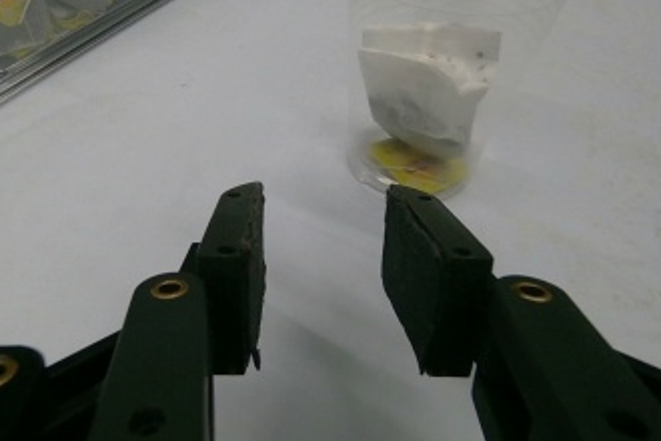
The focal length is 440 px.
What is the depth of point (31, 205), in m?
0.165
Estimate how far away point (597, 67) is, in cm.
22.1
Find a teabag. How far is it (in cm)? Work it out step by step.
Position in the image: (423, 91)
Endpoints: (363, 78), (484, 96)
Apparent size = sqrt((484 - 363)**2 + (96 - 78)**2) = 122 px
Real size ~ 3.8 cm
Distance from the camera = focal length * real size / apparent size = 440 * 3.8 / 122 = 13.7 cm
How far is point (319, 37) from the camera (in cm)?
24.5
